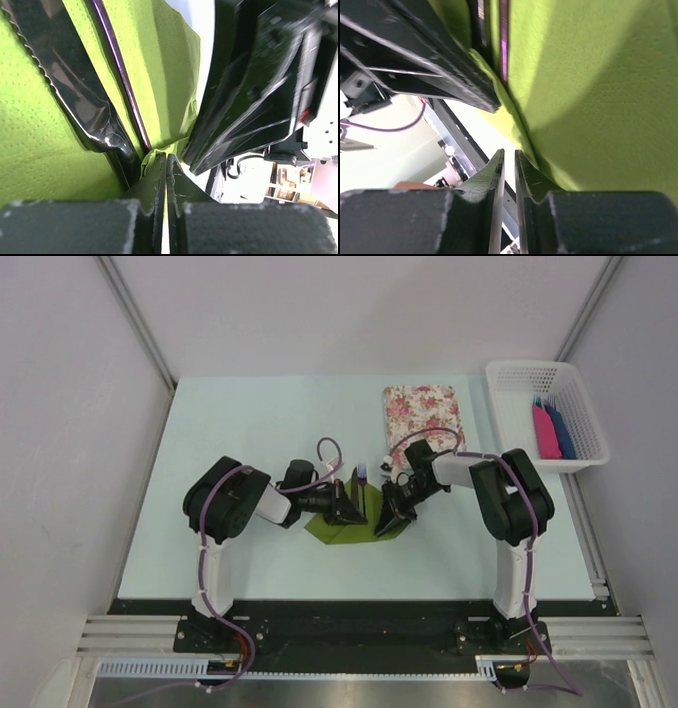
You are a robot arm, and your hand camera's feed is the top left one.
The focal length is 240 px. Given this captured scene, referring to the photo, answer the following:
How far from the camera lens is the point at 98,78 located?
9.0 centimetres

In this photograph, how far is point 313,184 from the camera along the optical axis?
1.12 m

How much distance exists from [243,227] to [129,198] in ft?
0.18

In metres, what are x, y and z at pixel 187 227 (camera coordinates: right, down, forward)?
(0.003, 0.014, 0.033)

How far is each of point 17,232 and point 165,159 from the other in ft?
0.34

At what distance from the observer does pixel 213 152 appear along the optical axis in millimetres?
171

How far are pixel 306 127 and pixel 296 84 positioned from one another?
1.076 ft

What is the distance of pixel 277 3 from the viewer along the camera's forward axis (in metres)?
0.12

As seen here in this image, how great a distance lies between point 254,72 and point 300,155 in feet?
1.19

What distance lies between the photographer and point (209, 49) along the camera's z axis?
9.66 inches

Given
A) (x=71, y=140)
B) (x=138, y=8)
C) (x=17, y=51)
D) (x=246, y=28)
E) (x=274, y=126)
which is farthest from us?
(x=274, y=126)

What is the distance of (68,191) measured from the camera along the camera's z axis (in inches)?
3.30

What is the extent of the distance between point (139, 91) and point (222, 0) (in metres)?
0.07

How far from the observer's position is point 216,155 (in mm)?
177

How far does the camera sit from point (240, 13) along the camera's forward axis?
135 mm

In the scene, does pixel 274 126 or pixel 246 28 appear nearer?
pixel 246 28

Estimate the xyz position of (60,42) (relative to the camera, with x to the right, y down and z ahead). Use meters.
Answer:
(-0.033, -0.026, 0.073)

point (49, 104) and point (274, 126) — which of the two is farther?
point (274, 126)

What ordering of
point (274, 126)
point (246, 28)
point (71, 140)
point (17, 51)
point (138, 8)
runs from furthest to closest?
point (274, 126) > point (246, 28) > point (138, 8) > point (71, 140) > point (17, 51)

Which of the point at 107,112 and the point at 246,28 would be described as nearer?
the point at 107,112

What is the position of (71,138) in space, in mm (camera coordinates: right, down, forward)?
(-34, 4, 83)

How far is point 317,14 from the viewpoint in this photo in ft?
0.35

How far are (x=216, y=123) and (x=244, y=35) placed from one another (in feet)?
0.19
